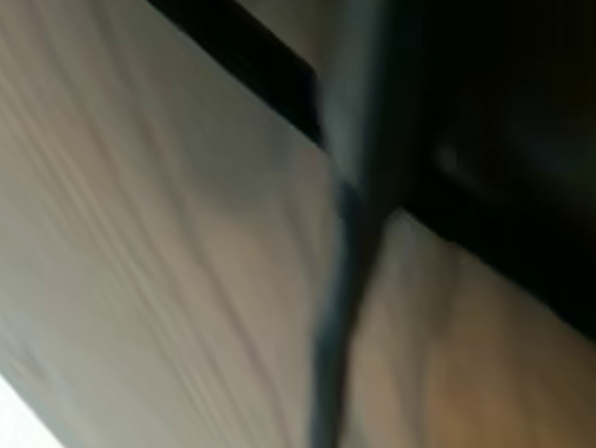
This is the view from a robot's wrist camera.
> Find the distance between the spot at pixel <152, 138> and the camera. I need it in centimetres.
12.5 centimetres
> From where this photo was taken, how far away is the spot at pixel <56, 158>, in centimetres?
16.3 centimetres
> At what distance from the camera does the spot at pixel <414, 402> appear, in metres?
0.122 metres
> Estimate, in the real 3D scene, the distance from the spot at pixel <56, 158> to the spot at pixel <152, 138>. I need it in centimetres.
4.4 centimetres
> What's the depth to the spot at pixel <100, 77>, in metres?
0.124 metres
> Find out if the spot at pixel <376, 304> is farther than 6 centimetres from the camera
yes
